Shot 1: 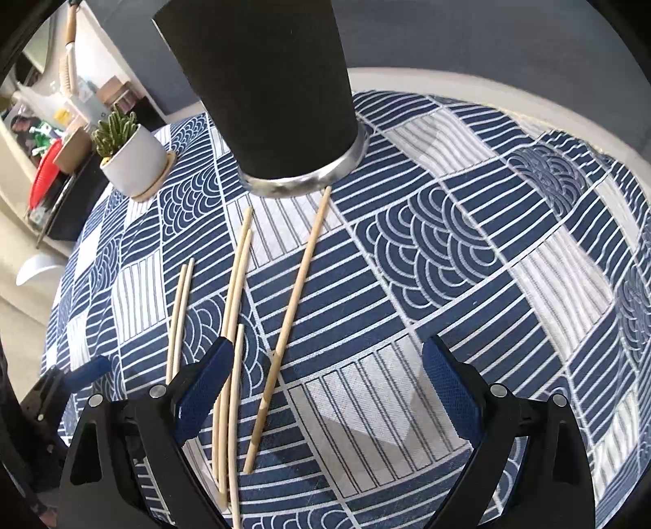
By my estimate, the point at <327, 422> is 113 millimetres from the camera.
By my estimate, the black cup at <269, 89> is 109 millimetres from the camera.
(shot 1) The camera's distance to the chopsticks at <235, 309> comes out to 148 millimetres.
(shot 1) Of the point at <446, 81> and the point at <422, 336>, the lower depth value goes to the point at <422, 336>.
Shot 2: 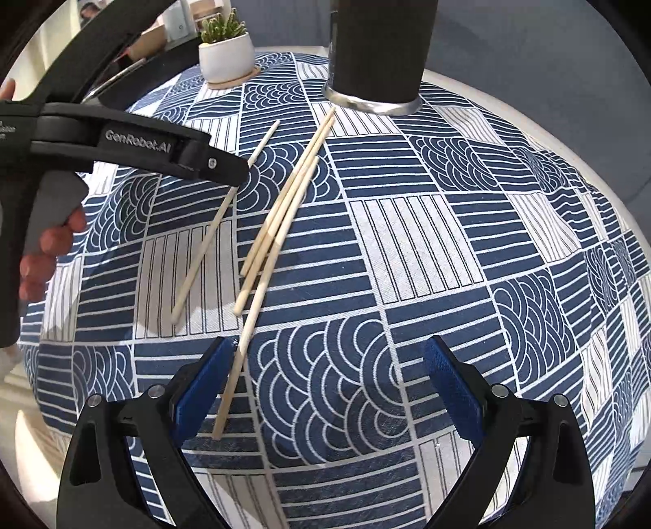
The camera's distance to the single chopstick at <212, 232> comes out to 149 millimetres.
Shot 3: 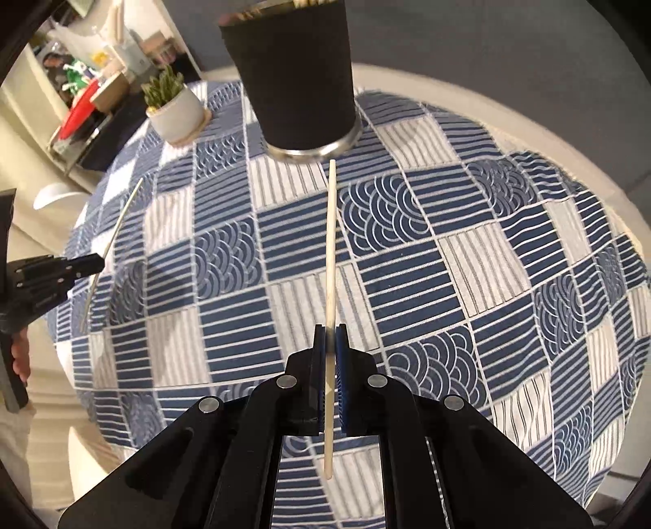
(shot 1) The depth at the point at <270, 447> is 111 millimetres.
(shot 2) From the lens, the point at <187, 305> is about 127 millimetres away.
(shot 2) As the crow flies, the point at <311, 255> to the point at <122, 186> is 207 millimetres.
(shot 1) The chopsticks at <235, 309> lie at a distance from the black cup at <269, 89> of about 132 millimetres.
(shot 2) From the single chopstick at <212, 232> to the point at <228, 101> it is 203 millimetres.
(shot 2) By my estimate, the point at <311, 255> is 142 millimetres from the camera.
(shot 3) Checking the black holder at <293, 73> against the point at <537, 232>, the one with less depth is the black holder at <293, 73>.
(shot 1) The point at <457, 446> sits 91 millimetres from the camera.
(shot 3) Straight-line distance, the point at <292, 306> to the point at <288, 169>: 150 millimetres.
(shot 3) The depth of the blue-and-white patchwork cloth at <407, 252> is 212 millimetres.
